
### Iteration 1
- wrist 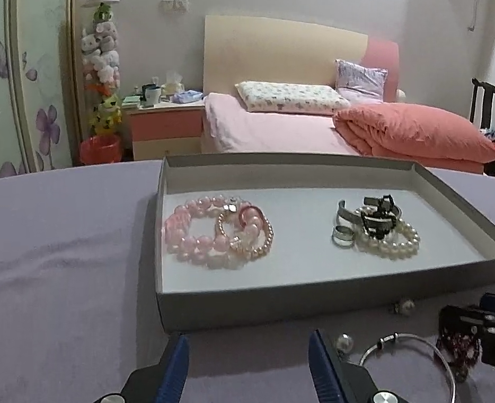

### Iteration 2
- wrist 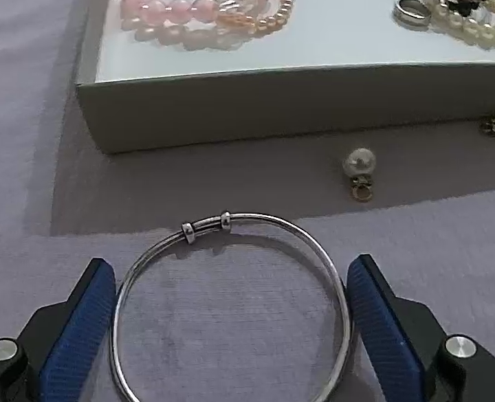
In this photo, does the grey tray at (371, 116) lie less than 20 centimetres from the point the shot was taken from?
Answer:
yes
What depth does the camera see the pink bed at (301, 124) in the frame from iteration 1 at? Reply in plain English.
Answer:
Estimated at 162.9 centimetres.
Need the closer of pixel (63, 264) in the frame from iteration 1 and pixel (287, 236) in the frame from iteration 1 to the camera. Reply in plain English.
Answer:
Should be pixel (63, 264) in the frame from iteration 1.
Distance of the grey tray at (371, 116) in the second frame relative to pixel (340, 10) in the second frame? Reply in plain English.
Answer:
They're about 8.5 centimetres apart.
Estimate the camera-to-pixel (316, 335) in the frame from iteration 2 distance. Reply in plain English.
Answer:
11.5 centimetres from the camera.
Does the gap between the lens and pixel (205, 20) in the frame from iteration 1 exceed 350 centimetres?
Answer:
no
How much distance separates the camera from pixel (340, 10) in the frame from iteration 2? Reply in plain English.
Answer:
Looks like 19.8 centimetres.
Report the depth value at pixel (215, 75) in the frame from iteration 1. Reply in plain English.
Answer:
Estimated at 201.2 centimetres.
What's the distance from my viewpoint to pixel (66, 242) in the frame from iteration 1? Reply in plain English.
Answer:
Estimated at 25.0 centimetres.
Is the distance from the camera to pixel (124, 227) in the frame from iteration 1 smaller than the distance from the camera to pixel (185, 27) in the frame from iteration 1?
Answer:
yes
